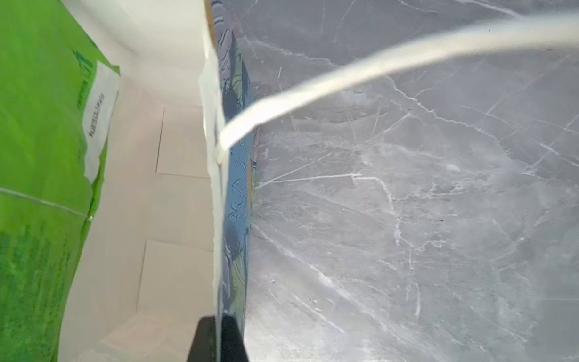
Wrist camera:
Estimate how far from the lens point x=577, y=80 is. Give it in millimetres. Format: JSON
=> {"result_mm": 346}
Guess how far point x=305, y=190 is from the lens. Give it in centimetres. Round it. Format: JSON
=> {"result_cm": 34}
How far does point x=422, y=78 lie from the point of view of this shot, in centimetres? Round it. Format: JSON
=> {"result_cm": 34}
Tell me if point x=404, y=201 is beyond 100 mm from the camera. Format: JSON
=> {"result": true}
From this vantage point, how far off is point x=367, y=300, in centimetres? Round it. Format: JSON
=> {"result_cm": 33}
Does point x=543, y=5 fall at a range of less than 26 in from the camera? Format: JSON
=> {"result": true}
